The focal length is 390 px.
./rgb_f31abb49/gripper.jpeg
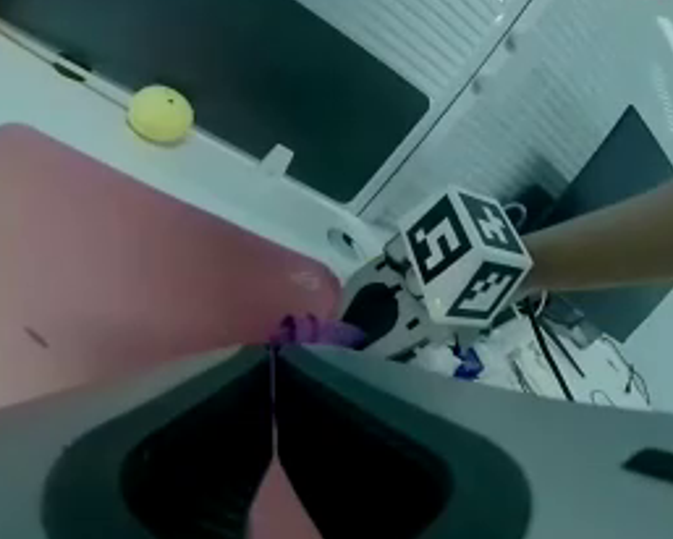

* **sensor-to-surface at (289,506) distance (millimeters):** 277
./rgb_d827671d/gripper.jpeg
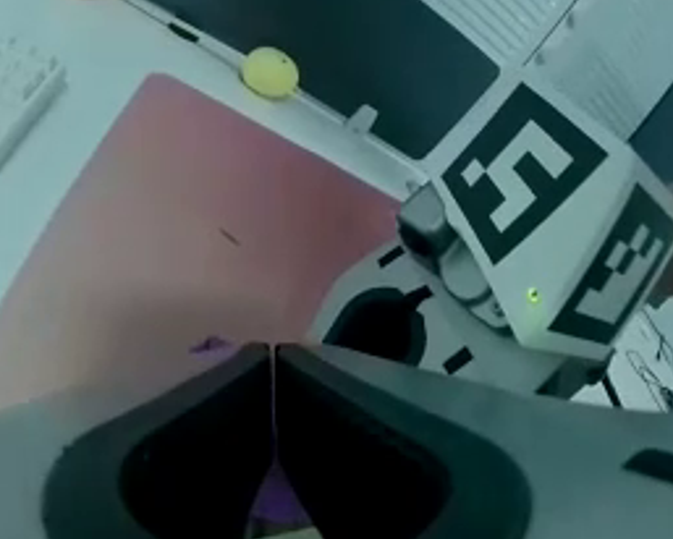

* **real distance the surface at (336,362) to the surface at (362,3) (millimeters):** 595
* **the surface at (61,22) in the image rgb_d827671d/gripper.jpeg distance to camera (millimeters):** 320
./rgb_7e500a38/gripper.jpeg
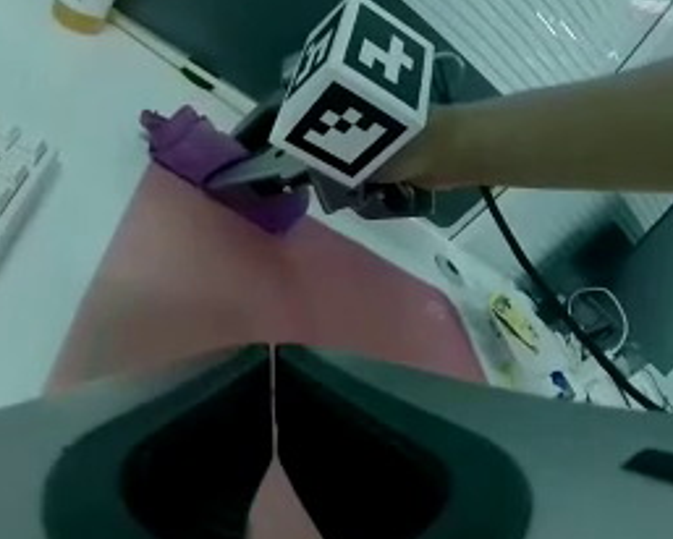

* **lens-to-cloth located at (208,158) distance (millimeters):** 301
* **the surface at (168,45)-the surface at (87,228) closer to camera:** surface at (87,228)
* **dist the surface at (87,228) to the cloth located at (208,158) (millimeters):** 115
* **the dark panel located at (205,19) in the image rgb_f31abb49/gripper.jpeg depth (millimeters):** 430
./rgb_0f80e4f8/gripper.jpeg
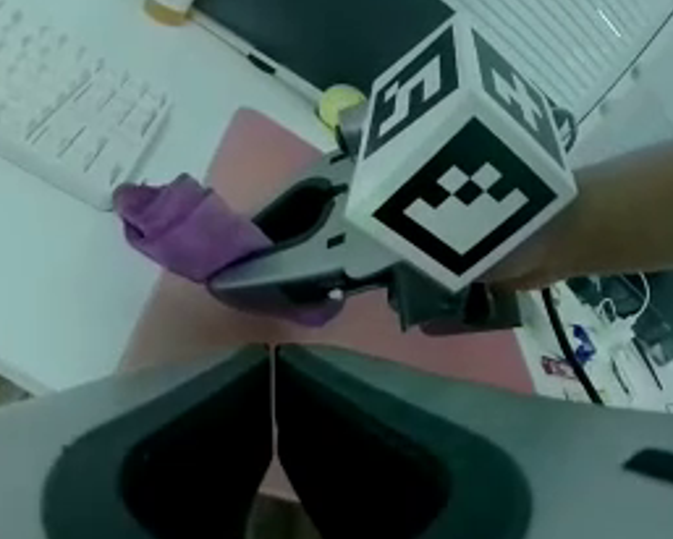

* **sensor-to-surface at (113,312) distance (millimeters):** 205
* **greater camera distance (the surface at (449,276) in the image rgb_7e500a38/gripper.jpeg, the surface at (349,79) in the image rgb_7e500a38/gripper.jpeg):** surface at (449,276) in the image rgb_7e500a38/gripper.jpeg
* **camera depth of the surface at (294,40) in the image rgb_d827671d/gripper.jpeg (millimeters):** 549
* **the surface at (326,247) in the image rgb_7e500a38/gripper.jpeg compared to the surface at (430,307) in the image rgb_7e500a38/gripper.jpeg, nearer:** surface at (326,247) in the image rgb_7e500a38/gripper.jpeg
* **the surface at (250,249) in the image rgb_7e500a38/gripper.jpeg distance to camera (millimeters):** 334
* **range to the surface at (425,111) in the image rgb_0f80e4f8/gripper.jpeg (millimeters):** 131
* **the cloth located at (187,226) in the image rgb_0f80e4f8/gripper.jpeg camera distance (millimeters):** 211
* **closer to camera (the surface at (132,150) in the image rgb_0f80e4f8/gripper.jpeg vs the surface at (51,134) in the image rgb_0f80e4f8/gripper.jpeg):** surface at (51,134) in the image rgb_0f80e4f8/gripper.jpeg
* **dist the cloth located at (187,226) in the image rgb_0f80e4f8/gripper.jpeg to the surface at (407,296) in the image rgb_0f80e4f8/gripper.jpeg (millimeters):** 123
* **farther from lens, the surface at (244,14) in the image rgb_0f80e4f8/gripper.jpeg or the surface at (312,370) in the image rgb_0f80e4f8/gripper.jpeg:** surface at (244,14) in the image rgb_0f80e4f8/gripper.jpeg
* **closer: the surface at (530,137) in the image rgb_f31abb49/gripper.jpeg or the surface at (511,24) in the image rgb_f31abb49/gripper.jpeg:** surface at (511,24) in the image rgb_f31abb49/gripper.jpeg
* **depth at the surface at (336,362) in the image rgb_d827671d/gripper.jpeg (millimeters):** 107
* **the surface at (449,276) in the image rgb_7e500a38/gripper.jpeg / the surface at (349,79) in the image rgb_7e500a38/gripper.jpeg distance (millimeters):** 503
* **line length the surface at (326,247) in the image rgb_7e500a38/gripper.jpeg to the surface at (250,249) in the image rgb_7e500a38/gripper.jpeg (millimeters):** 111
